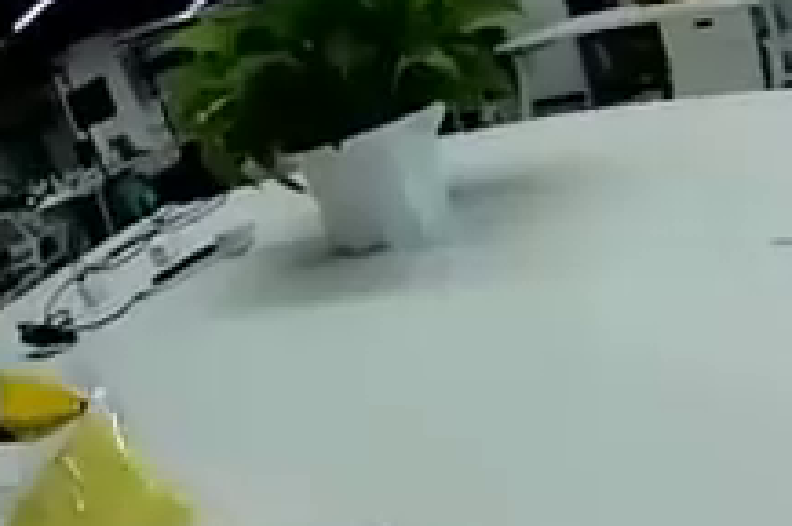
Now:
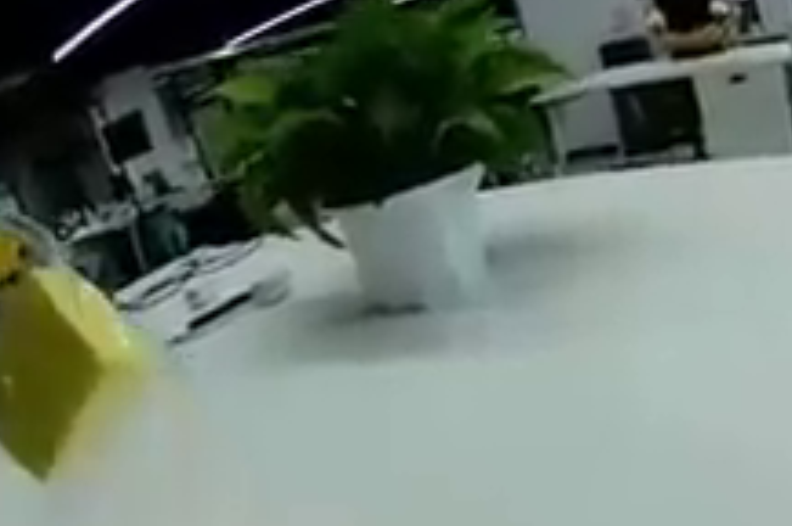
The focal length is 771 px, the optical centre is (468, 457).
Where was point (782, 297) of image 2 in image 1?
[752, 226]
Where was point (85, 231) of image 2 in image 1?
[53, 199]
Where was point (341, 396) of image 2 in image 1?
[305, 337]
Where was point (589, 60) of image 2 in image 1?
[554, 9]
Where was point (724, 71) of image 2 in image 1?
[690, 16]
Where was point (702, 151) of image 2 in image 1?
[670, 95]
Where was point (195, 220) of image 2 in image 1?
[162, 183]
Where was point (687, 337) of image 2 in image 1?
[653, 266]
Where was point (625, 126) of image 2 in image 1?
[592, 73]
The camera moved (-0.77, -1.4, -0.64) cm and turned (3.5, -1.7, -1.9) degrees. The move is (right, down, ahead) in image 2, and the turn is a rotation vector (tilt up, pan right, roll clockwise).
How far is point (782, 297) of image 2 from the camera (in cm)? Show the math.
In image 1: (752, 226)
Lens distortion: too large to triangulate
Depth ≈ 59.0 cm
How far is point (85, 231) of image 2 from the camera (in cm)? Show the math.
In image 1: (53, 199)
Lens distortion: too large to triangulate
Depth ≈ 504.5 cm
